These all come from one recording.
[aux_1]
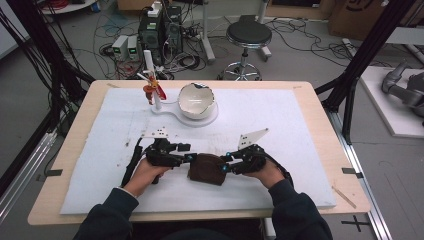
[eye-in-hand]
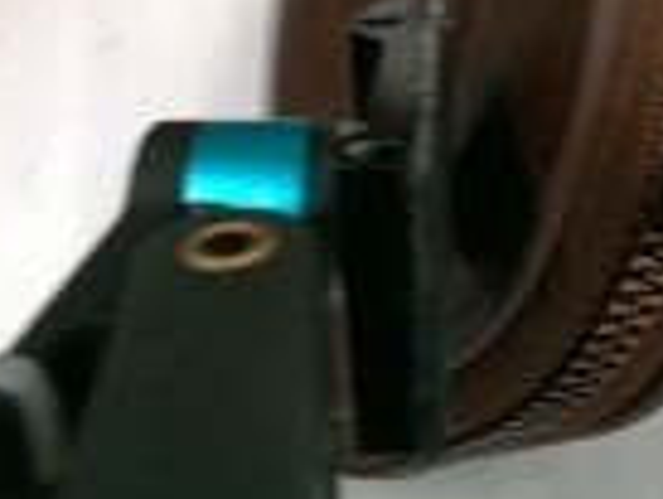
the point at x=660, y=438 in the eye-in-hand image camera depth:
138mm
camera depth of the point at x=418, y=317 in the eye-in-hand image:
87mm
